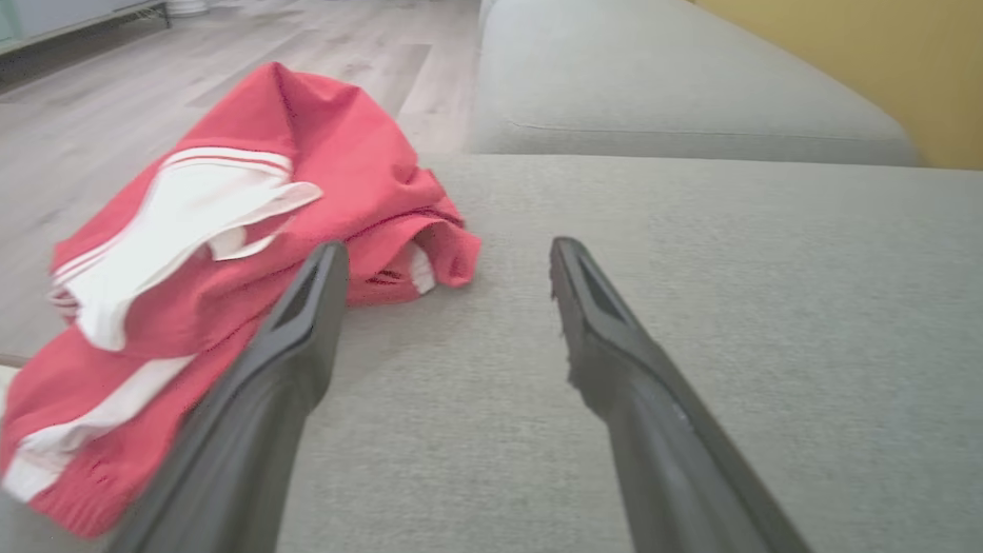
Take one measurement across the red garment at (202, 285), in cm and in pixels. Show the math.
Actual size ≈ 23.2 cm
Edge pixels: (1, 424), (409, 144)
Apparent size = √((409 − 1)² + (424 − 144)²) = 495 px
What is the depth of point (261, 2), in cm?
352.5
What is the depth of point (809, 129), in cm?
62.9
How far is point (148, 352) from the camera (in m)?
0.22
